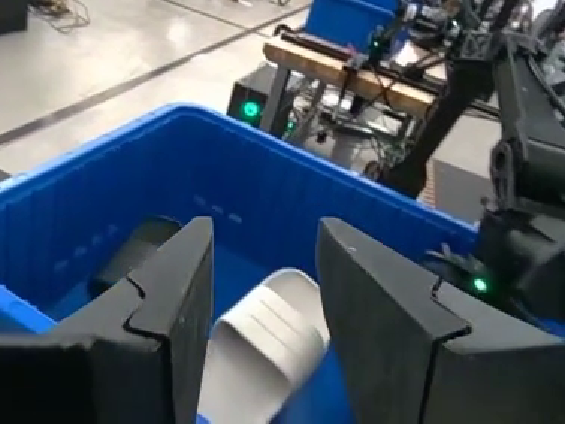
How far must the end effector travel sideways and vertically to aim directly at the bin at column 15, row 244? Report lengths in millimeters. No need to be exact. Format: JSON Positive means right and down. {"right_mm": -223, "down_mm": 186}
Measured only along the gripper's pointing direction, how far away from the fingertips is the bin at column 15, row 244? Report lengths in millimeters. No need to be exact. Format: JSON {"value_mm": 322}
